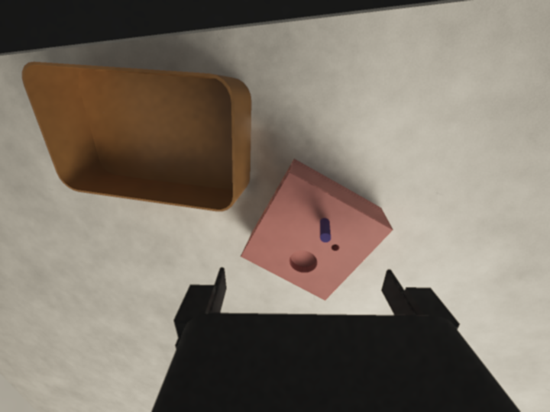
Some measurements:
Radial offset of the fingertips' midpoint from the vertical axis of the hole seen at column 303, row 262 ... 0.022 meters
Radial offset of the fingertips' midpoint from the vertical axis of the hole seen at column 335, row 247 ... 0.023 meters
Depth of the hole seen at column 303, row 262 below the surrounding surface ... 0.008 meters
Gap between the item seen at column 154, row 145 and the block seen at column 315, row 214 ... 0.025 meters
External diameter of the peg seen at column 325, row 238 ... 0.008 meters
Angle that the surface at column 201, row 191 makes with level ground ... 90°
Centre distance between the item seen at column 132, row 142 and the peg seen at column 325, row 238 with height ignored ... 0.154 meters
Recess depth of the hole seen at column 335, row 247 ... 0.008 meters
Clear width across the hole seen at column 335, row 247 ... 0.007 meters
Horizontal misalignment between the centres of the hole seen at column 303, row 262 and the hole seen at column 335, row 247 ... 0.031 meters
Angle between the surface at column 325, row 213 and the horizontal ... 0°
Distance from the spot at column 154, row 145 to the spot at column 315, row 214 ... 0.158 meters
